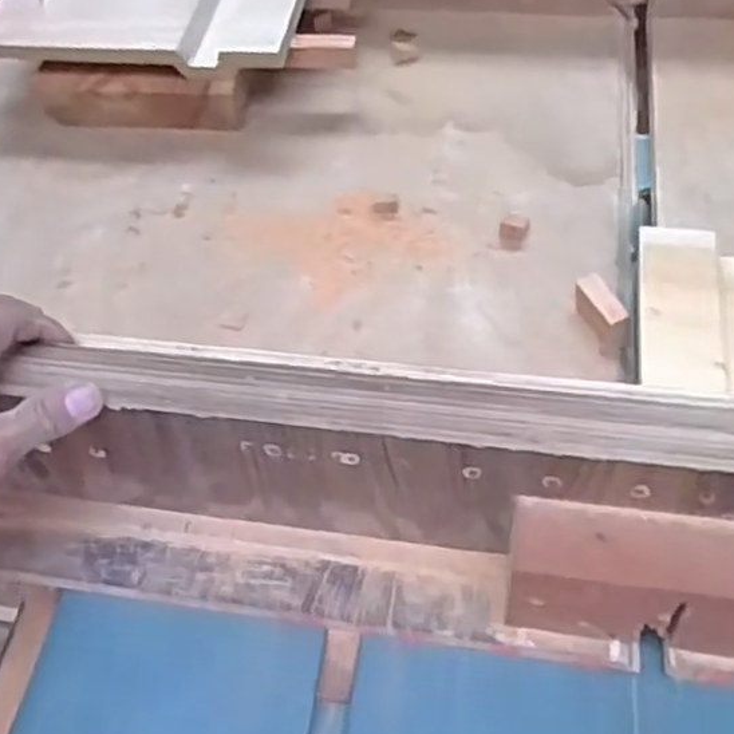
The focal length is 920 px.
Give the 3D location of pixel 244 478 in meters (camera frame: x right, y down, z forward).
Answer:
(-0.065, 0.059, 0.482)

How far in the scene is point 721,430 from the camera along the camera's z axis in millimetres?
419

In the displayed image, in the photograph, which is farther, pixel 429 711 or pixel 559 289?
pixel 559 289

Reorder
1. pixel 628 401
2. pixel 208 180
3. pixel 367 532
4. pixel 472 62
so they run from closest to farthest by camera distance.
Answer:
1. pixel 628 401
2. pixel 367 532
3. pixel 208 180
4. pixel 472 62

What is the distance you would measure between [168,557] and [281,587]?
6.9 cm

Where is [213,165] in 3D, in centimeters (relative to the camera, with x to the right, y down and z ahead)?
(-12.1, -15.8, 72.0)

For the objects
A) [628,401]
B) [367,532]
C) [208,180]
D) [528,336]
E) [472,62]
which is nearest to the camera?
[628,401]

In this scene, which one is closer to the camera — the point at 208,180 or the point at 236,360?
the point at 236,360

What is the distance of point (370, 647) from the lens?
48.5 cm

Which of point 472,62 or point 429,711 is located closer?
point 429,711

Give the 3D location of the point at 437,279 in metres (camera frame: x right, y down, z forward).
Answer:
(0.048, -0.060, 0.632)

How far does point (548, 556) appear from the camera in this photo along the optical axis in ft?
1.443

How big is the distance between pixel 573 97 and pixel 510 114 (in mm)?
52

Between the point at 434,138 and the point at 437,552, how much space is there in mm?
366

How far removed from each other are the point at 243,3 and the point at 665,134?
345mm

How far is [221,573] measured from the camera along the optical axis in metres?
0.504

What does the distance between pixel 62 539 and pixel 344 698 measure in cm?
18.5

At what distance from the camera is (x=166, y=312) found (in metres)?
0.612

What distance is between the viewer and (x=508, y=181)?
0.695m

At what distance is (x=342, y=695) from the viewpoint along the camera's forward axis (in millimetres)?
477

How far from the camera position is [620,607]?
440 mm

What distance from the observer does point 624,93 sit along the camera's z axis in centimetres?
74.6

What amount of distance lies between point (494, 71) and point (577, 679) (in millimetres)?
513
